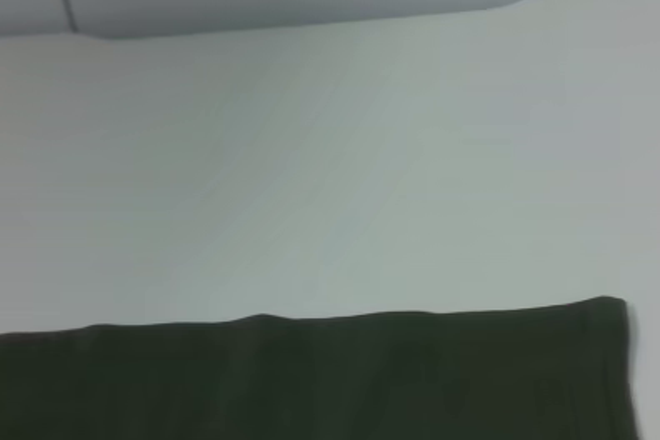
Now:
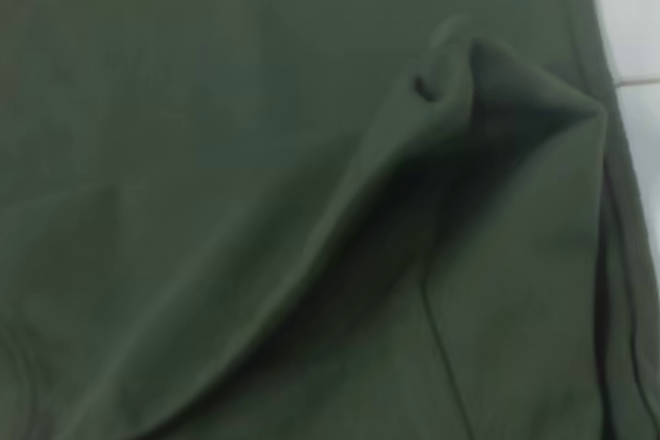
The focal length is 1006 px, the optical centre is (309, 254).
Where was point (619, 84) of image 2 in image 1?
out of view
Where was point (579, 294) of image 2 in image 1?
out of view
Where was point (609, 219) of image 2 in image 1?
out of view
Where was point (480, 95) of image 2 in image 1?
out of view
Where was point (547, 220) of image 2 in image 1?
out of view
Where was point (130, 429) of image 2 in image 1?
out of view
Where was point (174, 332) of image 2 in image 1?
out of view
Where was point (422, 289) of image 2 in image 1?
out of view
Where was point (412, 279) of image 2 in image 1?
out of view
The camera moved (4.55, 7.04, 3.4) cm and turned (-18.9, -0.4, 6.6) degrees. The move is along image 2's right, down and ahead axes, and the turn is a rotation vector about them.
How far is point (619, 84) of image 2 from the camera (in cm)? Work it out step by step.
In image 1: out of view, so can't triangulate
Estimated depth ≈ 29.7 cm
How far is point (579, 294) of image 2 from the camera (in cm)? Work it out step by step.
In image 1: out of view, so can't triangulate
Estimated depth ≈ 24.7 cm
